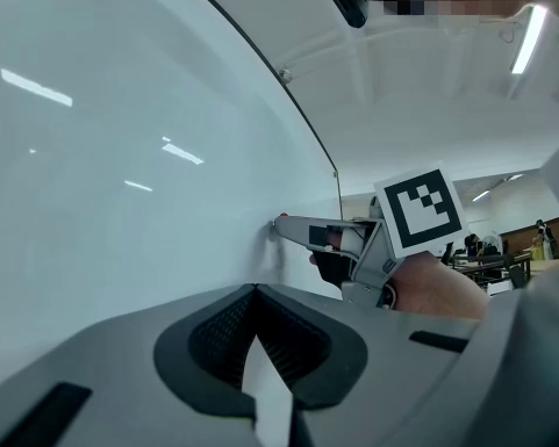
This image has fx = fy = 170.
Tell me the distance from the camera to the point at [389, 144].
The point at [389, 144] has a depth from the camera of 206.2 cm.
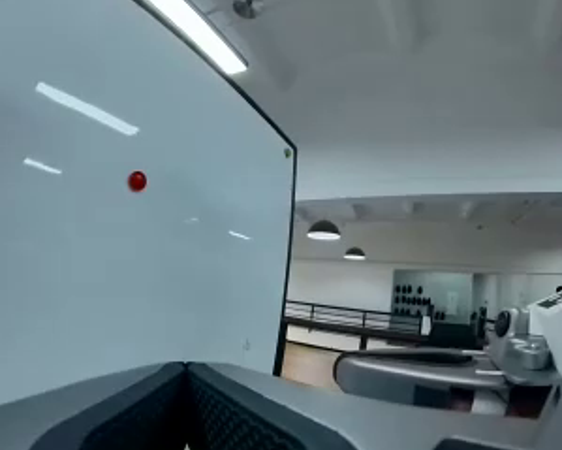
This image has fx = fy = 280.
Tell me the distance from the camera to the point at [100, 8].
The point at [100, 8] has a depth from the camera of 30.2 cm.
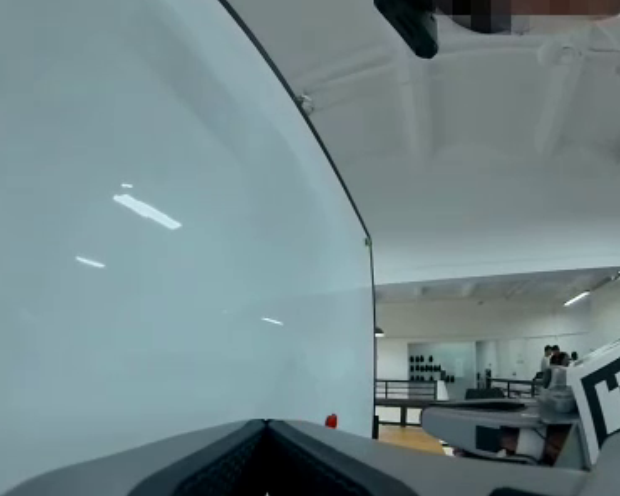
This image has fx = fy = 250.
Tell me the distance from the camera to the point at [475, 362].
The point at [475, 362] has a depth from the camera of 555.2 cm.
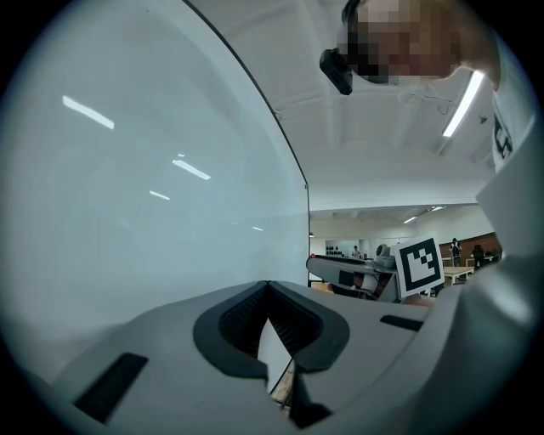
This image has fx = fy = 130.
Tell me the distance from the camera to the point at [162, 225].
The point at [162, 225] has a depth from the camera of 8.9 cm.
